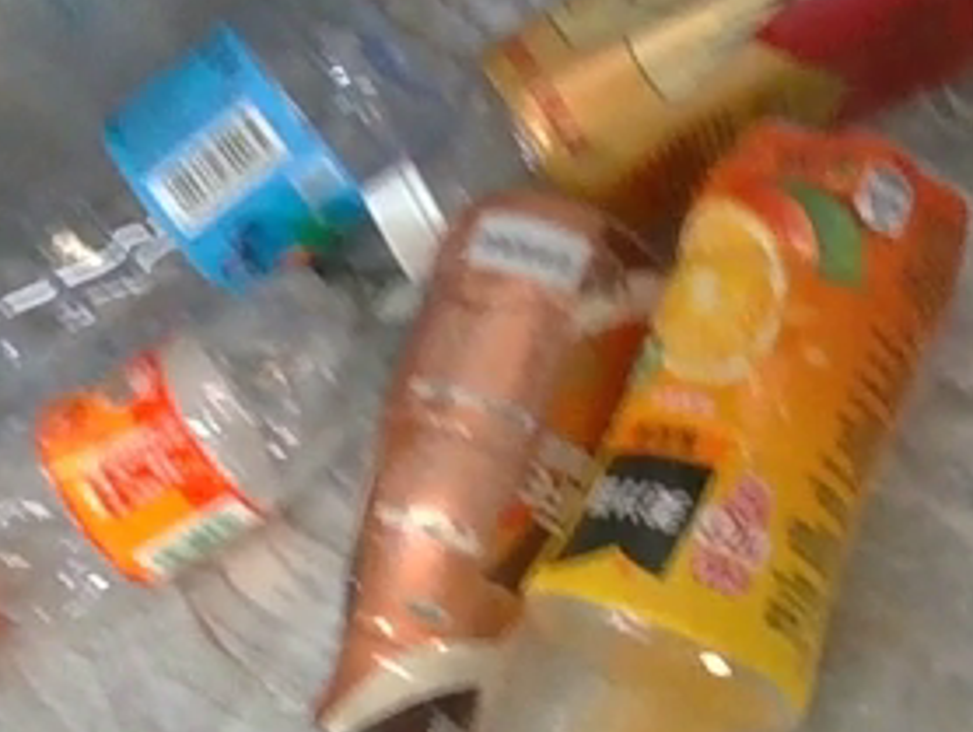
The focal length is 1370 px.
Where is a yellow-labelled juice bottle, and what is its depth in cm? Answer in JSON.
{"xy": [652, 691], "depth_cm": 27.3}
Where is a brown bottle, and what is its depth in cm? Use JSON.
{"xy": [526, 341], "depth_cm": 31.7}
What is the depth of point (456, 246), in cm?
33.1
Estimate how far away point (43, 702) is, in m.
0.392
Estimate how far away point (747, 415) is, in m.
0.286
